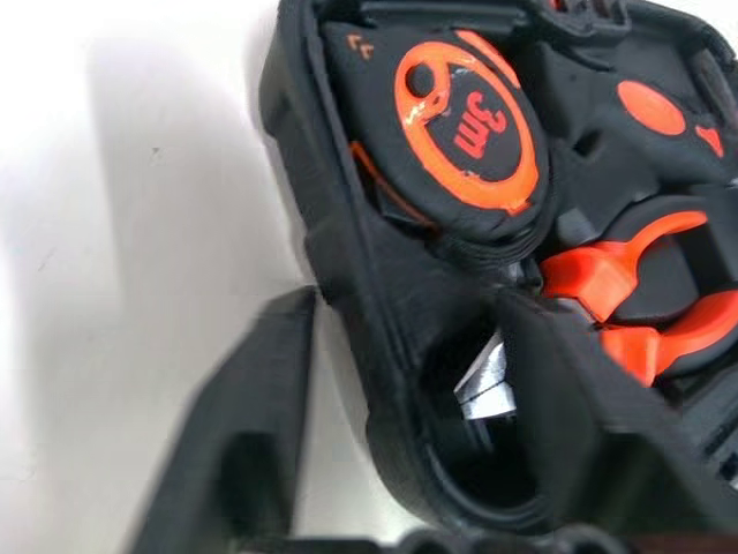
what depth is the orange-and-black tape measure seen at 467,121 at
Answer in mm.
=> 112 mm
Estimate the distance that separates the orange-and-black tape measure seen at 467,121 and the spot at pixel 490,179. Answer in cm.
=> 1.5 cm
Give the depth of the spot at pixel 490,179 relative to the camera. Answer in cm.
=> 11.1 cm
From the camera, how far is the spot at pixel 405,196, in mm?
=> 100 mm
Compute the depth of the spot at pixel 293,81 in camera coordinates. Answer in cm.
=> 9.5 cm
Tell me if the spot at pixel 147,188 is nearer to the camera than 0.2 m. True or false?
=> true
